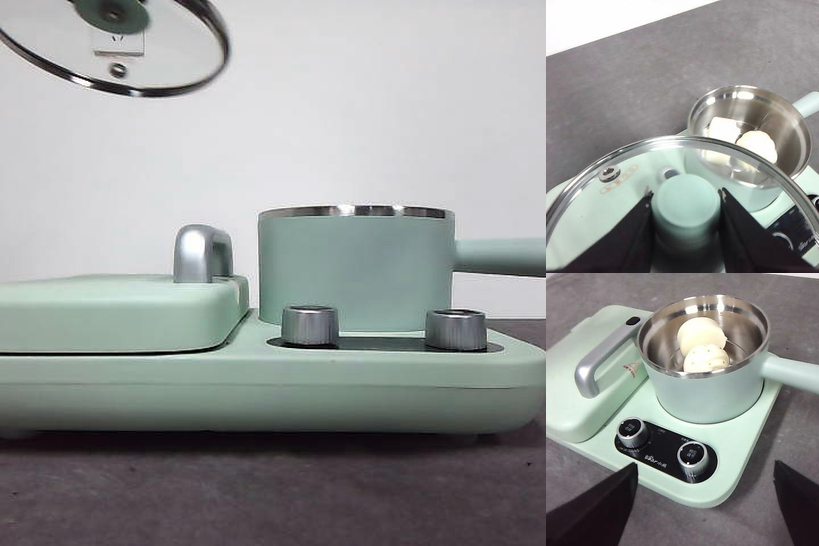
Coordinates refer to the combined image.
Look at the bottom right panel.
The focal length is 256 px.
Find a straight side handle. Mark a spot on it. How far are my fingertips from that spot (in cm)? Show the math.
Where the fingertips would meet: pixel (706, 470), depth ~ 12.3 cm
Straight side handle: pixel (802, 375), depth ~ 27.1 cm
Forward = object depth - fingertip depth = 27.1 - 12.3 = 14.8 cm
Right of the fingertips ~ 10.2 cm
Down from the fingertips ~ -6.5 cm
Straight-line distance = sqrt(forward**2 + right**2 + down**2) = sqrt(14.8**2 + 10.2**2 + (-6.5)**2) = 19.1 cm
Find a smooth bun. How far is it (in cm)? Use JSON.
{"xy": [699, 332], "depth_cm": 33.2}
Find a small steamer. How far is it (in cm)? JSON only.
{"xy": [711, 390], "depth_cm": 27.4}
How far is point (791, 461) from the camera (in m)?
0.335
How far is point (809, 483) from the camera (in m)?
0.097
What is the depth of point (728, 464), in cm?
28.1
